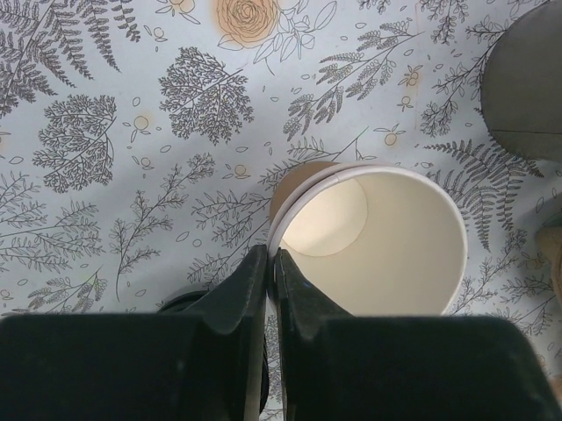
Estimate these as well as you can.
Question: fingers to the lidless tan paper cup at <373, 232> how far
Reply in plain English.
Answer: The gap from the gripper tips to the lidless tan paper cup at <373, 232> is around 9.5cm.

